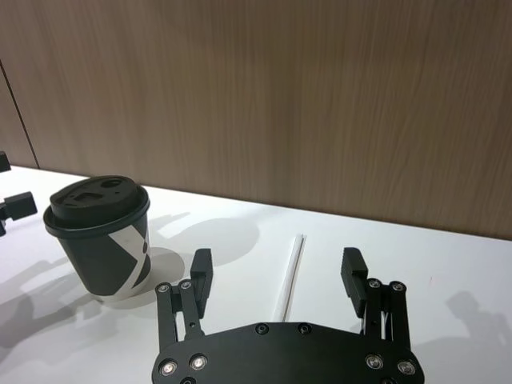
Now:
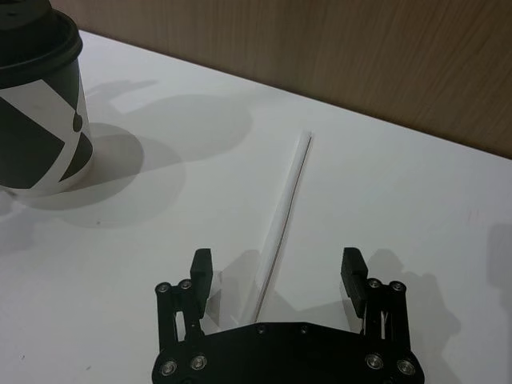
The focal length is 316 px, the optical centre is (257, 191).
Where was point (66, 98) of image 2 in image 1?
[141, 233]
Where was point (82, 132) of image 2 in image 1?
[146, 253]
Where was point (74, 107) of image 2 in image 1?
[144, 238]
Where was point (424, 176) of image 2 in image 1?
[393, 255]
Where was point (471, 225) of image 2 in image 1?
[434, 287]
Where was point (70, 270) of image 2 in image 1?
[141, 347]
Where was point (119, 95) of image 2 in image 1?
[164, 226]
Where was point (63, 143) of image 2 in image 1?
[137, 261]
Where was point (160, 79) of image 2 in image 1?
[191, 211]
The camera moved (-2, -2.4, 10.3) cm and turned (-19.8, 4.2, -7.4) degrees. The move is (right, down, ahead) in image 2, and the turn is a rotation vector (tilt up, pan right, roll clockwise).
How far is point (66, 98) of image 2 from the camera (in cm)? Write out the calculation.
Same point in image 1: (141, 233)
Lens distortion: small
Corrected for the turn = (141, 233) rotated by (19.8, -4.2, 7.4) degrees = (113, 104)
Shift in x = 113 - 66 = 47 px
Pixels from centre = 113 - 257 = -144 px
Depth = (focal length · move right - pixels from centre · move ahead) / shift = (316 · (-2) - (-144) · 10.3) / 47 = (-632 - (-1483.2)) / 47 = 851.2 / 47 = 18.1 cm
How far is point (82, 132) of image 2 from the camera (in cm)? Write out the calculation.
Same point in image 1: (146, 253)
Lens distortion: small
Corrected for the turn = (146, 253) rotated by (19.8, -4.2, 7.4) degrees = (119, 126)
Shift in x = 119 - 82 = 37 px
Pixels from centre = 119 - 257 = -138 px
Depth = (focal length · move right - pixels from centre · move ahead) / shift = (316 · (-2) - (-138) · 10.3) / 37 = (-632 - (-1421.4)) / 37 = 789.4 / 37 = 21.3 cm
